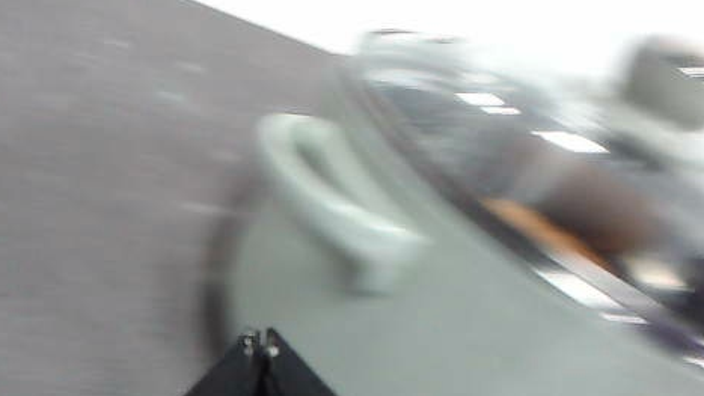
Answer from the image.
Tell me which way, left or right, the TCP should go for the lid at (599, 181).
right

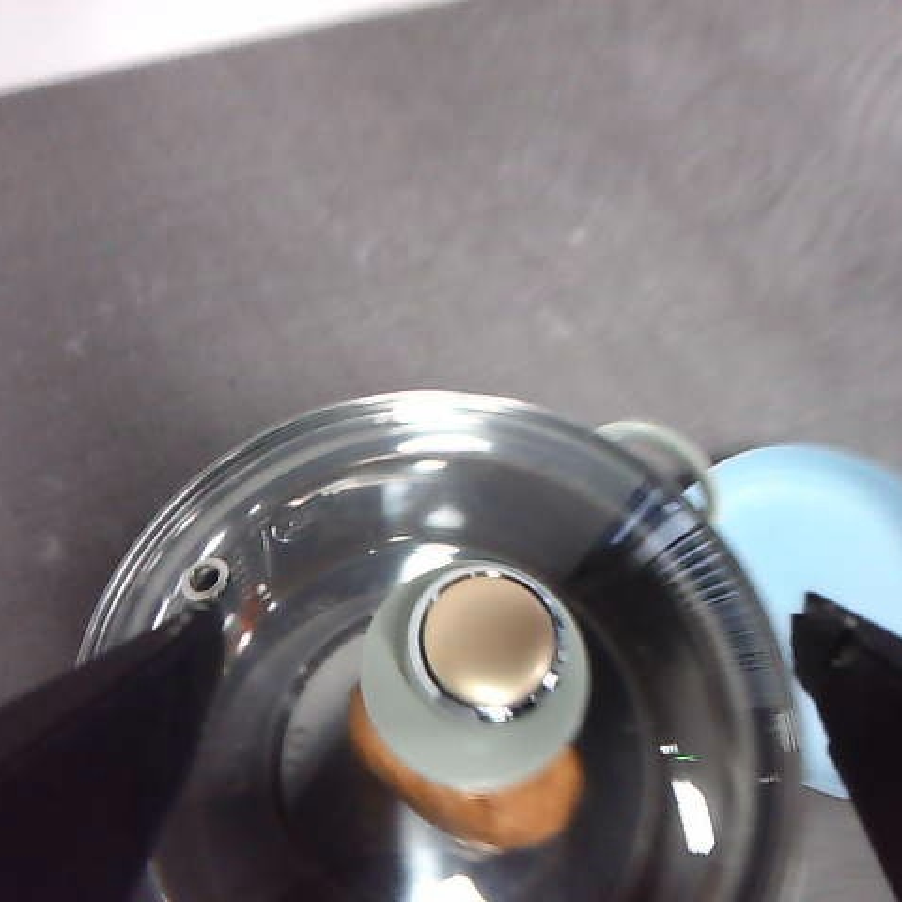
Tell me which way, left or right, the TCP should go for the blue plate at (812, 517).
right

